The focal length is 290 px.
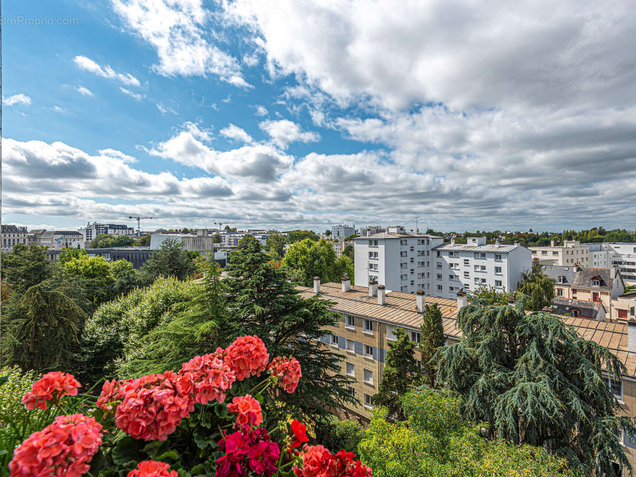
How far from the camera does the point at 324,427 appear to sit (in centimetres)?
1079

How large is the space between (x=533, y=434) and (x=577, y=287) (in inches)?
1594

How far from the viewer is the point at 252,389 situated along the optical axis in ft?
8.57

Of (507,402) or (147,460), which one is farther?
(507,402)

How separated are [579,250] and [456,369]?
7311 centimetres

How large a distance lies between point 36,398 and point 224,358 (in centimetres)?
117

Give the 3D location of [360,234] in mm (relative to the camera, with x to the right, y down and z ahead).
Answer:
(7787, -705, 52049)

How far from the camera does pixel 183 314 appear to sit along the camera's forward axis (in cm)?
1126

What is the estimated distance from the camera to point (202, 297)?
35.7ft

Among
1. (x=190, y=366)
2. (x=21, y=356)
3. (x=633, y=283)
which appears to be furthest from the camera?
(x=633, y=283)

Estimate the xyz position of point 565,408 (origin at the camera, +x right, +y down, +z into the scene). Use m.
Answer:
(7.00, 4.79, 7.94)

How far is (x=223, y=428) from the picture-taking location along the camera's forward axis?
7.04ft

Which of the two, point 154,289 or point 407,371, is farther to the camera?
point 154,289

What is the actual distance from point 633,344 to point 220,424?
51.5 feet

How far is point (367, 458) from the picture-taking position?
7358 millimetres

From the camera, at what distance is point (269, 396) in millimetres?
9069

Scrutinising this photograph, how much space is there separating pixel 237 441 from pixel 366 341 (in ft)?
56.7

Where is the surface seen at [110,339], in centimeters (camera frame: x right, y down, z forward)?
(-1283, 632, 1898)

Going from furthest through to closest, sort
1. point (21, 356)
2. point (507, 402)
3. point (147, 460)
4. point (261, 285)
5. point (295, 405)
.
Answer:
point (21, 356) → point (261, 285) → point (295, 405) → point (507, 402) → point (147, 460)

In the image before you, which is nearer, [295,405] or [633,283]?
[295,405]

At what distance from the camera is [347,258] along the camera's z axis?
2174 inches

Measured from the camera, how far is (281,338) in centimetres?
1195

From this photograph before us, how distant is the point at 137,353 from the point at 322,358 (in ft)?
31.8
